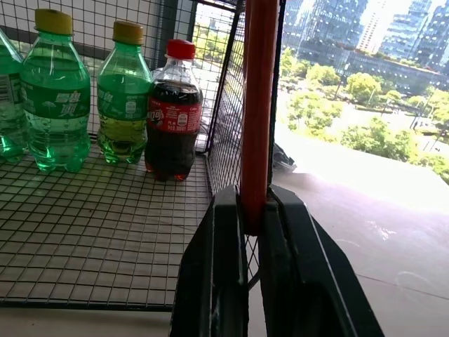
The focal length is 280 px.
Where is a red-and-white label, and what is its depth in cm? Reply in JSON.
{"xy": [178, 119], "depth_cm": 30.7}
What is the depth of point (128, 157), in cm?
35.4
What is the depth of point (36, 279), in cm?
19.8
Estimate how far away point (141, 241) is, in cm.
24.9
